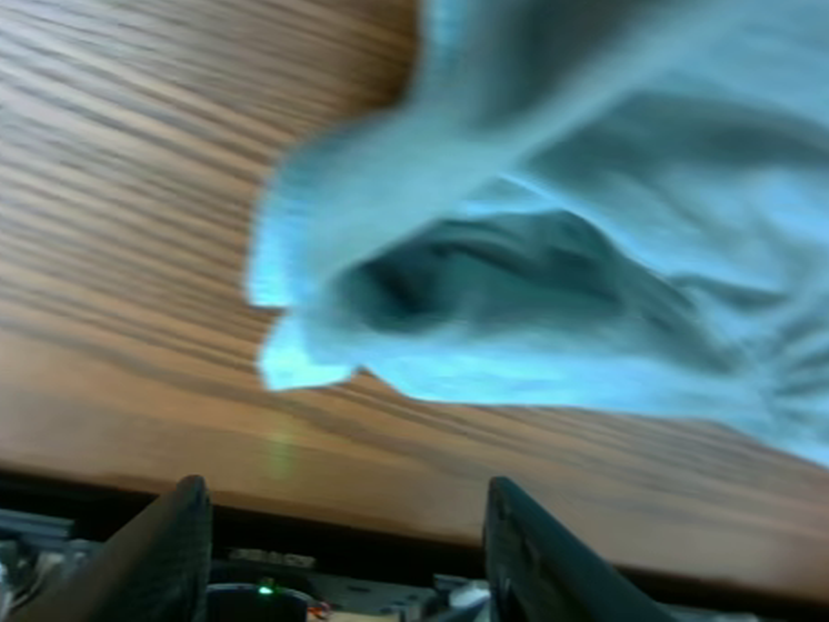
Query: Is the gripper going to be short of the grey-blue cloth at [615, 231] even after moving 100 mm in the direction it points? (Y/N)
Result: N
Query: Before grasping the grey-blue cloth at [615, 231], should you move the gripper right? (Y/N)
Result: Y
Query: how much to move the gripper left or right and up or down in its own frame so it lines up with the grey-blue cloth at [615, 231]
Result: right 66 mm; up 22 mm
